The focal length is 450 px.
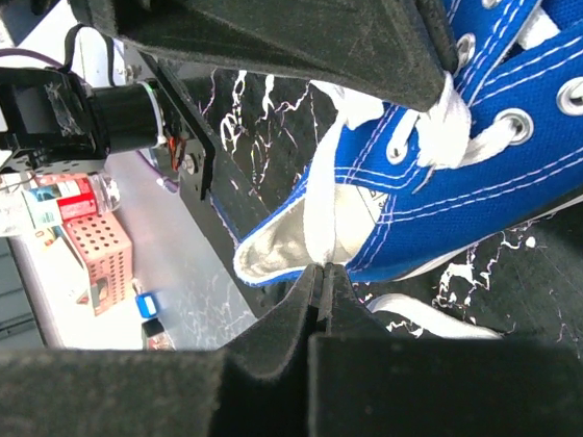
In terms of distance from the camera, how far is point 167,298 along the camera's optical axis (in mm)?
714

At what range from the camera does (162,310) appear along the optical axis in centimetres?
76.9

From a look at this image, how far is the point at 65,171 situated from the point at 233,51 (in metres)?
0.358

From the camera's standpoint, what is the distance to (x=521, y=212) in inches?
4.89

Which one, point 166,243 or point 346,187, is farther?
point 166,243

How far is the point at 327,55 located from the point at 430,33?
0.085 ft

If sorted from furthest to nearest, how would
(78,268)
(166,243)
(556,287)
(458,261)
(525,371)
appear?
(78,268) > (166,243) > (458,261) > (556,287) > (525,371)

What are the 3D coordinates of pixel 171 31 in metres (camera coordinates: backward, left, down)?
(-0.108, 0.027, -0.043)

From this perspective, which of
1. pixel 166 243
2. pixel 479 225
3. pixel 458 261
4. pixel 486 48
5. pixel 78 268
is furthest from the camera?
pixel 78 268

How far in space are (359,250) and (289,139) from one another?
0.154 meters

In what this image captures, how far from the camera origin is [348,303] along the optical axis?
0.341 feet

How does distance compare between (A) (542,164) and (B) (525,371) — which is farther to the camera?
(A) (542,164)

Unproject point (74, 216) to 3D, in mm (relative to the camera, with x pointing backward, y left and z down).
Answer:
(-767, 344, -2)

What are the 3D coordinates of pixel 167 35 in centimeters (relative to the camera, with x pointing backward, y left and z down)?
(-10.8, 2.8, -4.2)

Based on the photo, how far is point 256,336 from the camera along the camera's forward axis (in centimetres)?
8.7

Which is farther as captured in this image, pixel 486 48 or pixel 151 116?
pixel 151 116

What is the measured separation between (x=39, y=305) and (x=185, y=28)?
250.2cm

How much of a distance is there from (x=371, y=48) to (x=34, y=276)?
8.332 ft

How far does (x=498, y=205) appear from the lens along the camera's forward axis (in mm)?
122

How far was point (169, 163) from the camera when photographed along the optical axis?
50.9 centimetres

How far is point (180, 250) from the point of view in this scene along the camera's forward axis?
1.866 ft

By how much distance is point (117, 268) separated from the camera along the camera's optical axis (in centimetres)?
81.9

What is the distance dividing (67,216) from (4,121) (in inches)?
16.63
